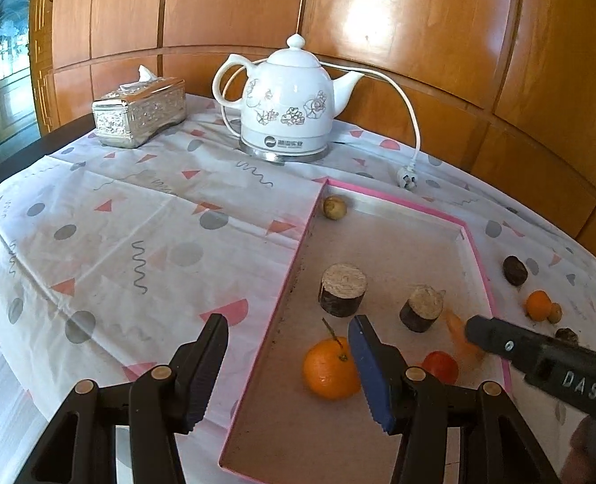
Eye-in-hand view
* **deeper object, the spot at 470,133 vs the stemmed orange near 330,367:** The spot at 470,133.
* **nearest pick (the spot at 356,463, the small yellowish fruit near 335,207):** The spot at 356,463.
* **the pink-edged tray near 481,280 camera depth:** 22.7cm.
